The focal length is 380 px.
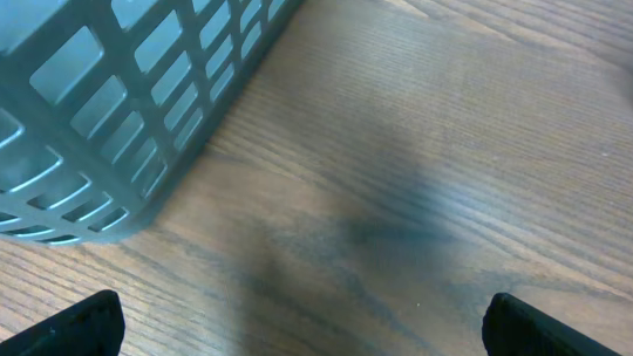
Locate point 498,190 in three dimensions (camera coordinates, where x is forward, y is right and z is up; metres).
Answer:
(0.253, 0.119, -0.008)

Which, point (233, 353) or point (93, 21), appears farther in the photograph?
point (233, 353)

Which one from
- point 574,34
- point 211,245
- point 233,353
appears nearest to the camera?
point 233,353

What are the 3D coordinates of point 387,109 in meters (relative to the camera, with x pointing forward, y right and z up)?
(0.274, 0.050, 0.049)

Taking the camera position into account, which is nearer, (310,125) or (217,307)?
(217,307)

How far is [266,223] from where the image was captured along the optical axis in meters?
0.233

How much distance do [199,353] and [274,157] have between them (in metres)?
0.124

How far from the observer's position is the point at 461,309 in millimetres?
221

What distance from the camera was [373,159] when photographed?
25.6 centimetres

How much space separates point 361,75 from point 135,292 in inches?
8.25

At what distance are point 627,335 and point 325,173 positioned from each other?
0.196m

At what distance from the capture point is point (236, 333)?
207mm

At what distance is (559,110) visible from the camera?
0.283m

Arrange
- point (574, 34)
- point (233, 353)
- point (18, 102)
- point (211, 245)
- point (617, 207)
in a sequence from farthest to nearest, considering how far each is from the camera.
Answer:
1. point (574, 34)
2. point (617, 207)
3. point (211, 245)
4. point (233, 353)
5. point (18, 102)

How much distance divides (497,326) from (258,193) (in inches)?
6.75

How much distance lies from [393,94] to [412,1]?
0.098 m

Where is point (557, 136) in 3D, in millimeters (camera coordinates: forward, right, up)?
(273, 170, 29)

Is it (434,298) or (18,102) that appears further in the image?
(434,298)

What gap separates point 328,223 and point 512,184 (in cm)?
12.6

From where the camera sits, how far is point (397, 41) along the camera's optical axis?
0.300m

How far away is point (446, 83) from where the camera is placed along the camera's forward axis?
286 mm

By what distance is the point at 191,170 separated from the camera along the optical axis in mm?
244

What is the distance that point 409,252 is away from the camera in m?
0.232
